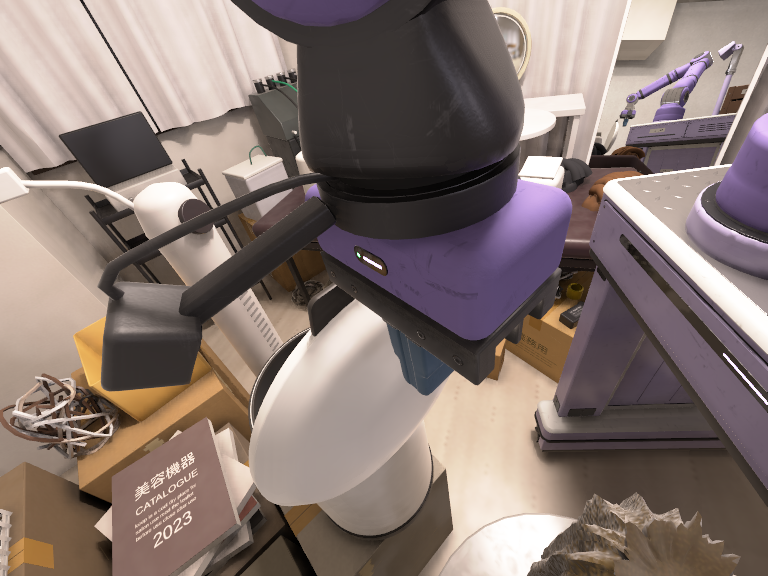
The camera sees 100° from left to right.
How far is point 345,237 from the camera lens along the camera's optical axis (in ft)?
0.415

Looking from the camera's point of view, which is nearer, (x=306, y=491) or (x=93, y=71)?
(x=306, y=491)

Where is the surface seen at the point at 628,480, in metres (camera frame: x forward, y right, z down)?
(1.018, 0.769, 0.606)

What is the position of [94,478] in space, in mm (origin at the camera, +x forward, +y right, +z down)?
(731, -653, 430)

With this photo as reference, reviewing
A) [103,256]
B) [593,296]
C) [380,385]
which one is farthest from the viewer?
[103,256]

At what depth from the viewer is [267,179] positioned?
167.8cm

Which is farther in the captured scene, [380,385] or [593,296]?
[593,296]

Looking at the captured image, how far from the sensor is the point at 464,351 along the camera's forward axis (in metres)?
0.107

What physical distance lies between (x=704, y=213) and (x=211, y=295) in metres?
0.535

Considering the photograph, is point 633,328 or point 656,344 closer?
point 656,344

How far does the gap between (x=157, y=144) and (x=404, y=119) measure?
181.2 centimetres

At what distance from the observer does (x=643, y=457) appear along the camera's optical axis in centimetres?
105.7

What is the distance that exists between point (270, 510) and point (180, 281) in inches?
71.05

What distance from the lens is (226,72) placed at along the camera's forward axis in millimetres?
1680

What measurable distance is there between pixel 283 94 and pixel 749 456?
1.980m

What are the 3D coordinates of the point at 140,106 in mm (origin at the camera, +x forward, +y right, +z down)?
(1532, -1152, -859)

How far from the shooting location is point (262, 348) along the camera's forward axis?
87.3 cm

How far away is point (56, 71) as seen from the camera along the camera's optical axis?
1.333 m

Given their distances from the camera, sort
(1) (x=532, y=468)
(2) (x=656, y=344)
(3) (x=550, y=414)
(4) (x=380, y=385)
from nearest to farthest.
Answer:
(4) (x=380, y=385) → (2) (x=656, y=344) → (3) (x=550, y=414) → (1) (x=532, y=468)

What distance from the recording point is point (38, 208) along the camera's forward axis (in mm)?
1276

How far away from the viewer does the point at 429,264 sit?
9.4cm

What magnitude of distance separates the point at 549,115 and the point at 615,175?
63.3 centimetres

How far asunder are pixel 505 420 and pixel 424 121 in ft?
4.408
